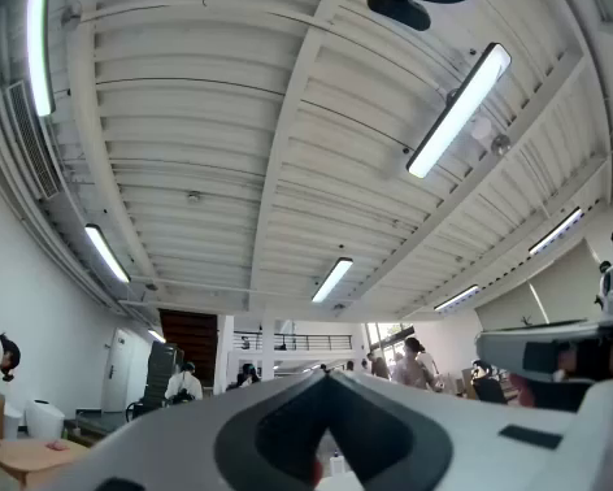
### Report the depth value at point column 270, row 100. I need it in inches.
51.1 inches.

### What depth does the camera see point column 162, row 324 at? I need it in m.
3.475 meters.

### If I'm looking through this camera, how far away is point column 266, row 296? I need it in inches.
141.0 inches.

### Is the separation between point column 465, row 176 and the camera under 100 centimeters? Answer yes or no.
No.

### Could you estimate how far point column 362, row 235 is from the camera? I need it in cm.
239.6 centimeters.

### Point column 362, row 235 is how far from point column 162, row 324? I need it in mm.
4260 millimeters.

